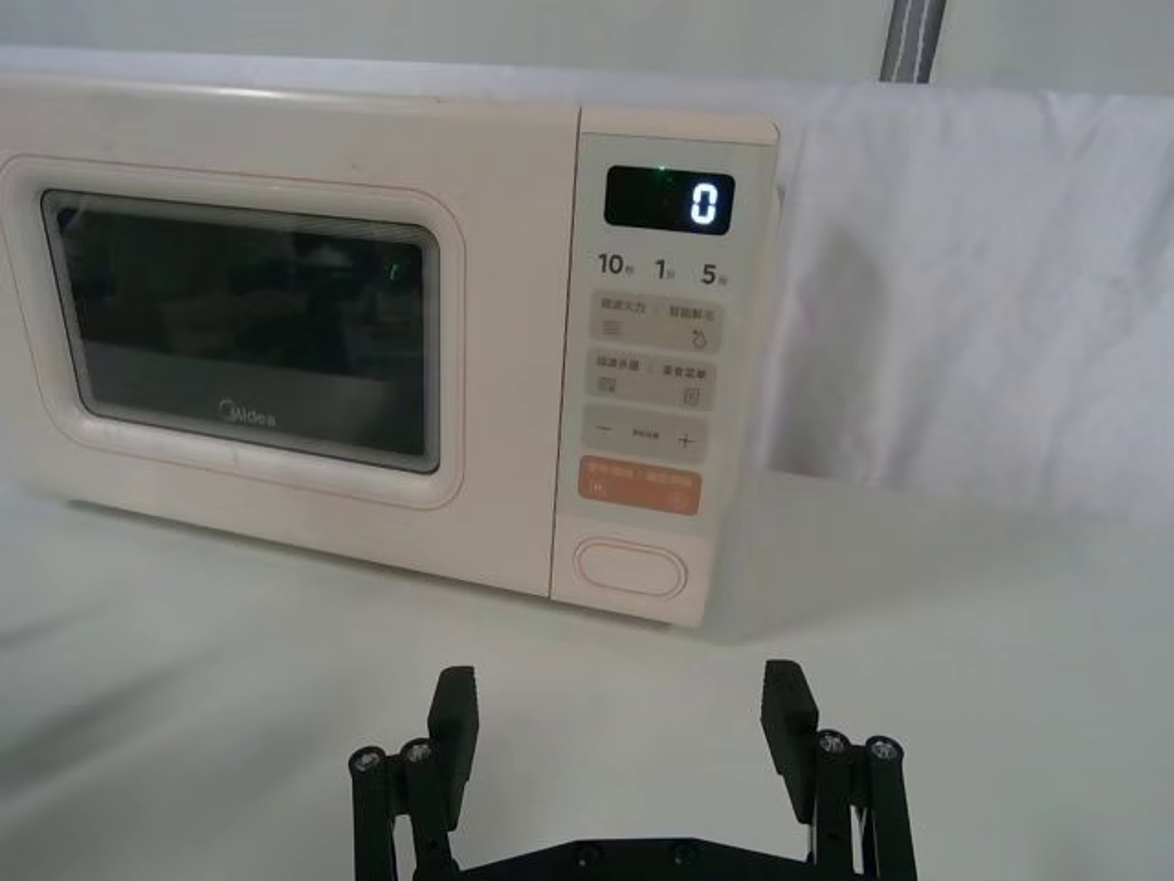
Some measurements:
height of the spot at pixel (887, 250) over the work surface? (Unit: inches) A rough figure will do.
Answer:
7 inches
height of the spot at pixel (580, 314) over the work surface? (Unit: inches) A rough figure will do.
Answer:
7 inches
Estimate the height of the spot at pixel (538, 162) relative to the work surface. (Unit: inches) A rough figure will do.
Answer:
9 inches
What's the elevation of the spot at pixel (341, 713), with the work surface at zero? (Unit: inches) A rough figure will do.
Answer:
0 inches
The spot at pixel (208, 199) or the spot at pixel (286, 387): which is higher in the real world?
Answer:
the spot at pixel (208, 199)
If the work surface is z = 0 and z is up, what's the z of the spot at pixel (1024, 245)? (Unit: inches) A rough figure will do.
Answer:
7 inches
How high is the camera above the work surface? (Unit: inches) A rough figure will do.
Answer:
10 inches
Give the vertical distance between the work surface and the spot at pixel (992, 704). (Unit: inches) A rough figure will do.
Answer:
0 inches
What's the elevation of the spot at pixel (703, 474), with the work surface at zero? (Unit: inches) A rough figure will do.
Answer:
4 inches
